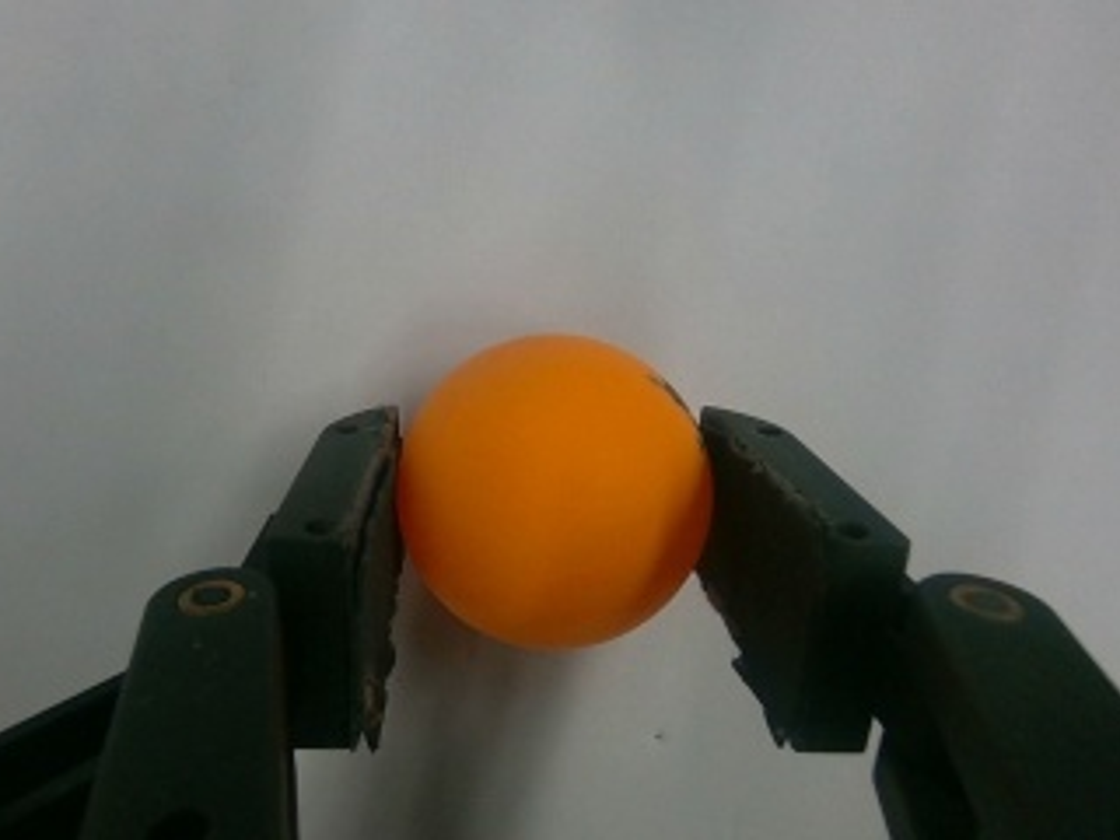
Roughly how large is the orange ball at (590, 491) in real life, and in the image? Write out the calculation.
Physical span ≈ 3.5 cm
Edges: (400, 491), (712, 491)
Span in pixels = 712 - 400 = 312 px
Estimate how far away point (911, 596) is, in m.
0.068
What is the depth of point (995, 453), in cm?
13.1
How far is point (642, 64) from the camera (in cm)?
12.5
